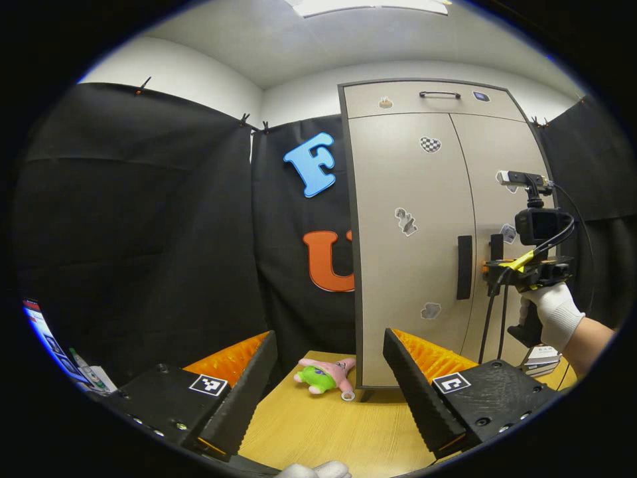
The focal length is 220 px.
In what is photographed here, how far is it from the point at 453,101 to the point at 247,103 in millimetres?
1665

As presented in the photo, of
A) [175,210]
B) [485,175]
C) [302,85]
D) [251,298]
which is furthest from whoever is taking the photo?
[302,85]

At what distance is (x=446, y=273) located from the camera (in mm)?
376

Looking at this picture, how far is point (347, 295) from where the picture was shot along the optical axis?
3.068 ft

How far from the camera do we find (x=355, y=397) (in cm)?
49.9

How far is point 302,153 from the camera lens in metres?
0.991

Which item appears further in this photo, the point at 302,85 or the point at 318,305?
the point at 302,85

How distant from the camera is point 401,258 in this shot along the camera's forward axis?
0.407m

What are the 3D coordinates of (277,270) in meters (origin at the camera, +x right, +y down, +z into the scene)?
(-0.202, 0.175, 1.019)

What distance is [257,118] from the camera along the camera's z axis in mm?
1497

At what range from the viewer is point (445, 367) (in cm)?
7.5

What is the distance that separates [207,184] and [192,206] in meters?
0.136

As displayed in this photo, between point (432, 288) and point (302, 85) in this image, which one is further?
point (302, 85)

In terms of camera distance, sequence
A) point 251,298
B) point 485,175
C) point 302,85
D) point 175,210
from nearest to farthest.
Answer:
point 485,175 < point 175,210 < point 251,298 < point 302,85

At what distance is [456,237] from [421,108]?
0.353 meters

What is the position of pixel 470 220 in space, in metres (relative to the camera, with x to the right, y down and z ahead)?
(0.308, -0.046, 0.353)

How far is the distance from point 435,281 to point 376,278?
0.128 metres

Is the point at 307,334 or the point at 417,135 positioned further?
the point at 307,334

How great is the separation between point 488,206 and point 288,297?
93.2cm

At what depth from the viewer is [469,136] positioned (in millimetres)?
335

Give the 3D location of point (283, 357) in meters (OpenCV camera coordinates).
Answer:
(-0.213, 0.770, 1.036)

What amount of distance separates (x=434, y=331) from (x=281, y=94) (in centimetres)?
209.6

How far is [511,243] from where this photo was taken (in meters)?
0.312
